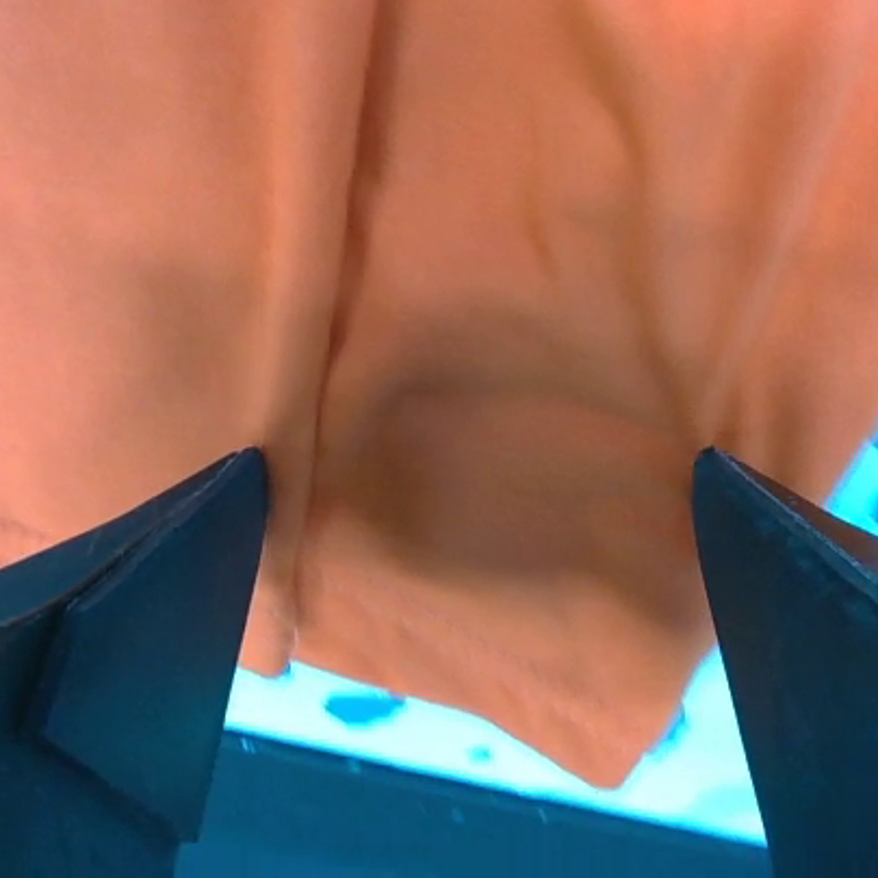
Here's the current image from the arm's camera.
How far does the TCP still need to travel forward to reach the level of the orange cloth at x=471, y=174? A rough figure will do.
About 3 cm

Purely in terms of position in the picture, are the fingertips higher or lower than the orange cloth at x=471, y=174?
Lower

